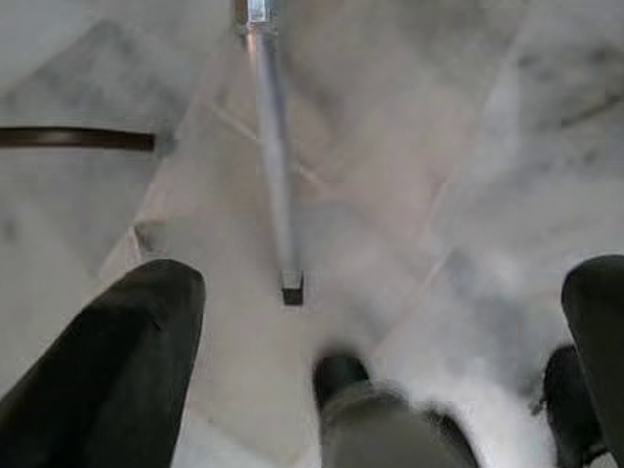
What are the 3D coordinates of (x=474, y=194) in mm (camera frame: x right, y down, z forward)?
(187, -45, 615)

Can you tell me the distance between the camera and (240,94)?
632 millimetres

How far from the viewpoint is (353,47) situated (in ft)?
2.069

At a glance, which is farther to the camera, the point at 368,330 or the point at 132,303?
the point at 368,330

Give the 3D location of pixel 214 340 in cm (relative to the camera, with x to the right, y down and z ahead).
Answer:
(-10.8, 12.0, 61.8)

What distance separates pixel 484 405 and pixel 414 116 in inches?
13.30

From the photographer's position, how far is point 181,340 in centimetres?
8.9

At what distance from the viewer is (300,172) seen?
62.5cm

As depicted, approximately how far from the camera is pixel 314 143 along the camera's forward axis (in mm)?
627

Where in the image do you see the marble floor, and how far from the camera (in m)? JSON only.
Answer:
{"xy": [480, 167], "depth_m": 0.617}

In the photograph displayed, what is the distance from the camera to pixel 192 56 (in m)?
0.637

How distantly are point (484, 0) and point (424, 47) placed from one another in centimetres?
8.9

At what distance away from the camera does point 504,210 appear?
613mm

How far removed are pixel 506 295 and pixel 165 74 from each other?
0.462 m

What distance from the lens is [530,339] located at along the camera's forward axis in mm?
603

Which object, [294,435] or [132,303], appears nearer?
[132,303]

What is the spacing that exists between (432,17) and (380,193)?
0.213m
